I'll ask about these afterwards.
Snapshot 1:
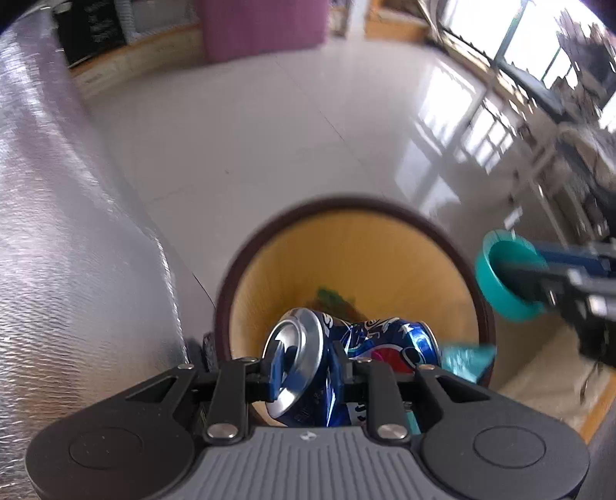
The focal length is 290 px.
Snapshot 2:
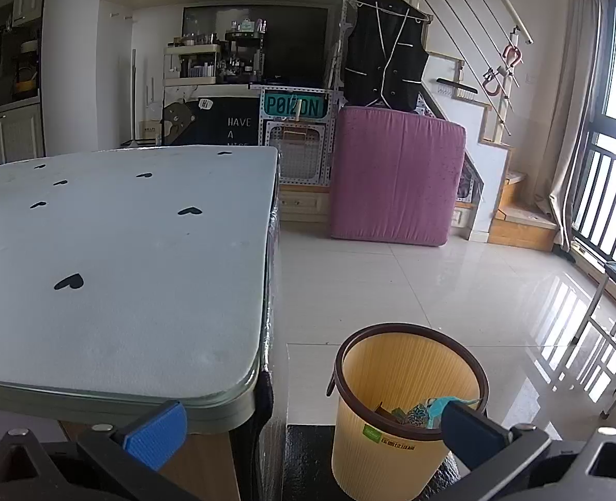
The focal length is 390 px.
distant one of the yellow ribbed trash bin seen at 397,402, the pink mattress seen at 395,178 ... the pink mattress
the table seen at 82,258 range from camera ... 31 cm
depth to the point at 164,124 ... 223 cm
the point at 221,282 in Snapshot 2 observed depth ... 29 cm
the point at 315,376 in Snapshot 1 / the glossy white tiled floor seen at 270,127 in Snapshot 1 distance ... 113 cm
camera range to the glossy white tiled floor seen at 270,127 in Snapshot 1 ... 103 cm
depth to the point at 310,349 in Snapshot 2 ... 138 cm
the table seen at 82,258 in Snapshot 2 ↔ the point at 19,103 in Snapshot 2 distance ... 261 cm
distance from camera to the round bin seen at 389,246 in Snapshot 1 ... 31 cm
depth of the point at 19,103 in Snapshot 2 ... 194 cm
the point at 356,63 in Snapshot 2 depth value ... 198 cm
